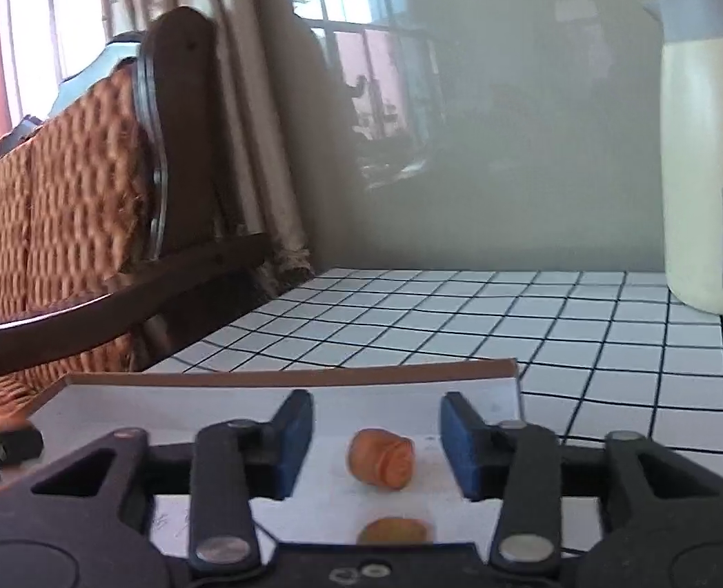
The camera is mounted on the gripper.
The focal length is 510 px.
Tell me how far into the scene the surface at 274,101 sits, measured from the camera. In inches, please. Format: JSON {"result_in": 27.6}
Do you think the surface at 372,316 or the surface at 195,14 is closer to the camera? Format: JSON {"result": "surface at 372,316"}
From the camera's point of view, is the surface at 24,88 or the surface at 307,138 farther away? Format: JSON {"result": "surface at 24,88"}
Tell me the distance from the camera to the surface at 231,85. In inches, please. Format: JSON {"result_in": 26.2}
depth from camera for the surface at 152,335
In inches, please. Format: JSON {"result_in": 24.0}
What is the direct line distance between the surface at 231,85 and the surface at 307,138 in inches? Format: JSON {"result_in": 5.3}
